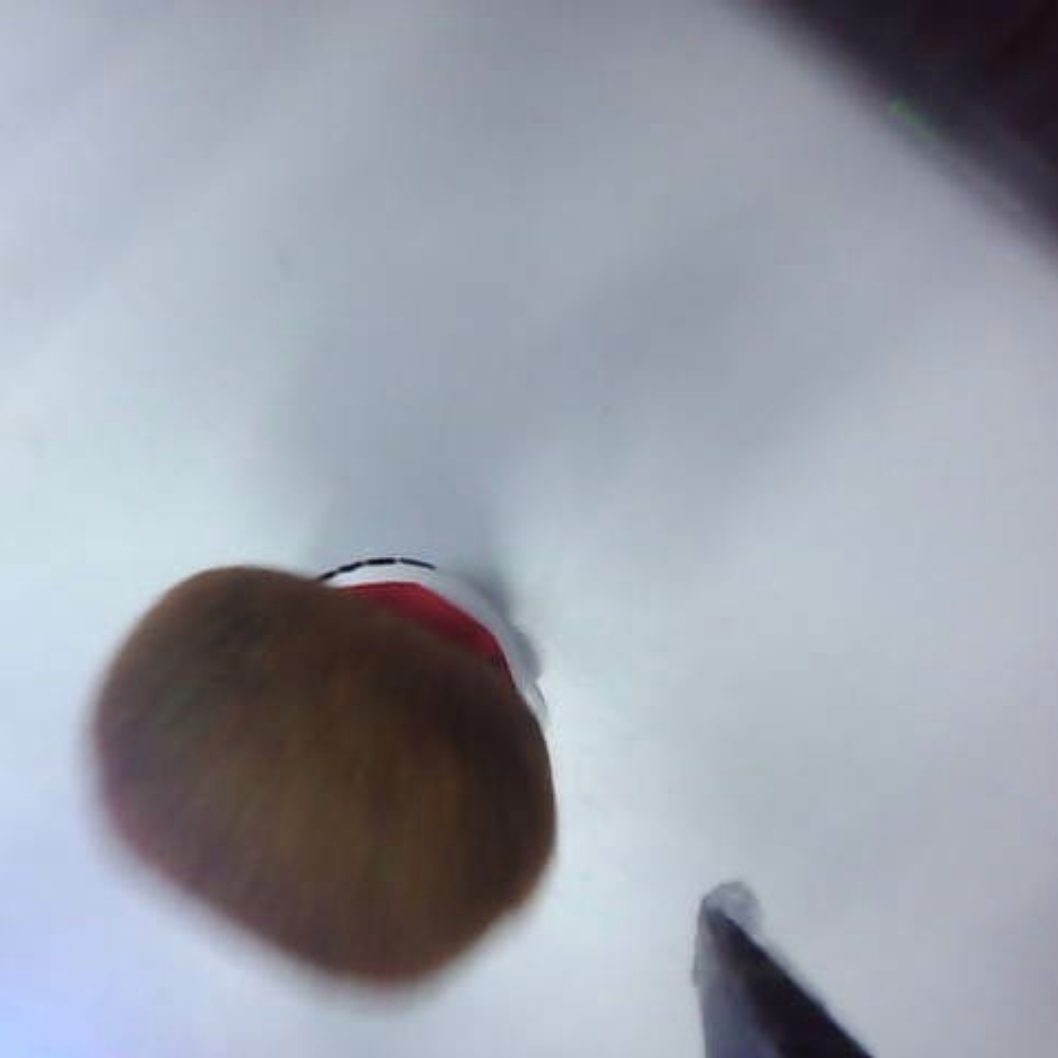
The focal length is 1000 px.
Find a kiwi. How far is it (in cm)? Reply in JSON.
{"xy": [322, 772], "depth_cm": 13.1}
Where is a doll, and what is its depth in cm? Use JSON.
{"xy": [441, 607], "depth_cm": 19.5}
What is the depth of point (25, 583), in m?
0.242
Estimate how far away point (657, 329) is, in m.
0.220
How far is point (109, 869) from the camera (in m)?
0.251
